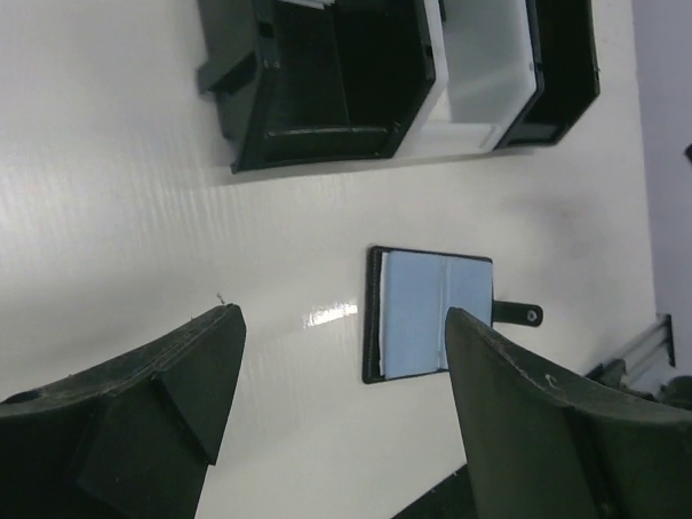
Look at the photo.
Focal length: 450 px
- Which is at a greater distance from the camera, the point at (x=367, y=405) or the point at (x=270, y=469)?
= point at (x=367, y=405)
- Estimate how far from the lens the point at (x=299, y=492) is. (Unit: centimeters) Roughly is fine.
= 30
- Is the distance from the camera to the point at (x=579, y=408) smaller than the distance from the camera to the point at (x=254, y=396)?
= yes
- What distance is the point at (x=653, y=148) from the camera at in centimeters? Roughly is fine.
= 71
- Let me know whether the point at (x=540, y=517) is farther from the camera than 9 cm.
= no
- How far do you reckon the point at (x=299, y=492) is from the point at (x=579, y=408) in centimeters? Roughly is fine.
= 28
